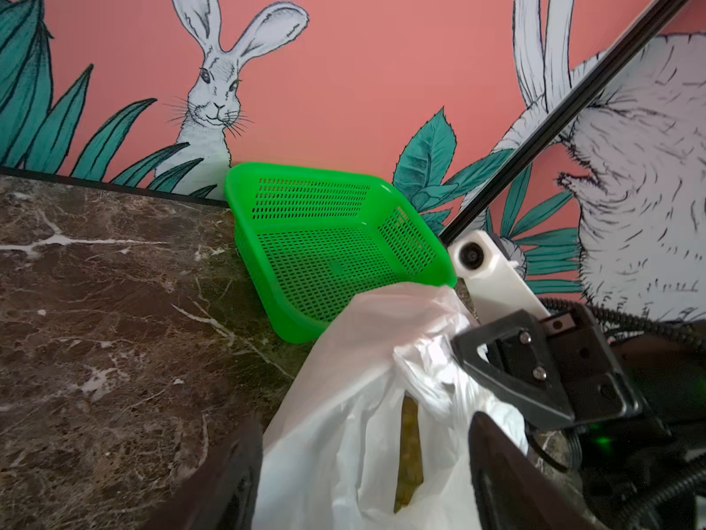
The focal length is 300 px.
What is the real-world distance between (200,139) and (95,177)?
147 millimetres

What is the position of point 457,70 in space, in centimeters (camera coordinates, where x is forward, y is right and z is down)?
(51.0, 18.5, -32.2)

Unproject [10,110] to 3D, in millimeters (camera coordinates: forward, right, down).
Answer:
(332, -377, -159)

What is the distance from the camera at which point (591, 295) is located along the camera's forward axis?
0.615 metres

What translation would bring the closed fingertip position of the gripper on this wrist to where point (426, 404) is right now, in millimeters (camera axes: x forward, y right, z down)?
(55, 35, 18)

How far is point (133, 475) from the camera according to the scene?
10.01 inches

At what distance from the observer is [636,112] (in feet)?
1.864

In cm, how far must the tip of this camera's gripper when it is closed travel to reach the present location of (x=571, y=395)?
14.4

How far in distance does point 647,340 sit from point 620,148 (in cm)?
57.7

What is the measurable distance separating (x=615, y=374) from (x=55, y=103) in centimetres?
56.6

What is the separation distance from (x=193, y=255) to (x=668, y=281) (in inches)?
31.32

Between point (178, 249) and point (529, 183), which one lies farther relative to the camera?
point (529, 183)

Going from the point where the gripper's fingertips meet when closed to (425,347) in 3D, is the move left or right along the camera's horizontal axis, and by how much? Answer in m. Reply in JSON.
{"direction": "right", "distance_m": 0.034}

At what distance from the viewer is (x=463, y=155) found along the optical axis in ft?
2.208

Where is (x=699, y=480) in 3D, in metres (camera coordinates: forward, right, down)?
(0.180, 0.213, 0.124)

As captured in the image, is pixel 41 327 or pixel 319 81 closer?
pixel 41 327

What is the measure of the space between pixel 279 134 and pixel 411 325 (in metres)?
0.410

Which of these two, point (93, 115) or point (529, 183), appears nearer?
point (93, 115)

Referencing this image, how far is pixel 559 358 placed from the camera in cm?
18.2

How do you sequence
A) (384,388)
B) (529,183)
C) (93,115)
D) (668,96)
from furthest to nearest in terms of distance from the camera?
(529,183) > (668,96) > (93,115) > (384,388)

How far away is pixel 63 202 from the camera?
35.7 centimetres

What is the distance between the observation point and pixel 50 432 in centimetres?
24.5

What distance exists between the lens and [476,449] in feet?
0.291

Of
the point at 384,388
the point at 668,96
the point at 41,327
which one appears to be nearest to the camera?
the point at 384,388

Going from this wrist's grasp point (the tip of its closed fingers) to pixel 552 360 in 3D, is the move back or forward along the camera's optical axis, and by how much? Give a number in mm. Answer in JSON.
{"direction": "forward", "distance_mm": 81}

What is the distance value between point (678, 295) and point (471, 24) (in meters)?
0.568

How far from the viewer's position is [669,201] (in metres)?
0.525
